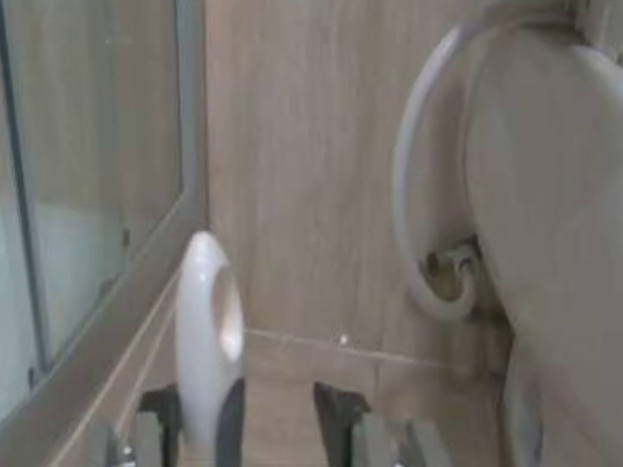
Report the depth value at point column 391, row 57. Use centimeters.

64.2

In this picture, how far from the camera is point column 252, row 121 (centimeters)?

66.4

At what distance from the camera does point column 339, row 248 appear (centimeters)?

74.8

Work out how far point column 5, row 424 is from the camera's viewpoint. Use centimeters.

42.5

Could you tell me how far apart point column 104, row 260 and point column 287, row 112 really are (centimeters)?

25.0

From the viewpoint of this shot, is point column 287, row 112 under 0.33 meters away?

no

